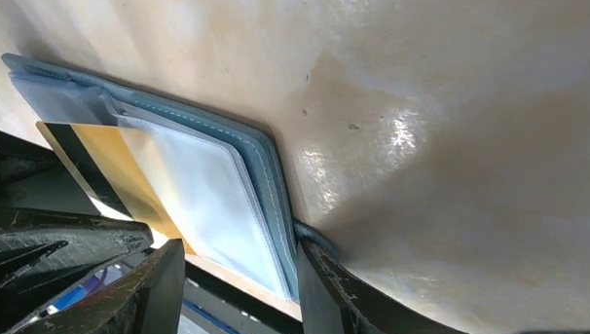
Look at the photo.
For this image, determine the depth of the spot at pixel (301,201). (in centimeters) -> approx. 13.2 cm
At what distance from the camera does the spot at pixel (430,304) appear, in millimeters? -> approx. 129 mm
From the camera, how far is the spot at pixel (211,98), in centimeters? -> approx. 12.1 cm
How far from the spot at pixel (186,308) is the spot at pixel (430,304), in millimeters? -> approx. 315 mm
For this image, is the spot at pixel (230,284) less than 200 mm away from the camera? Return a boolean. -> false
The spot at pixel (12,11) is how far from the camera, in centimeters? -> approx. 16.2 cm
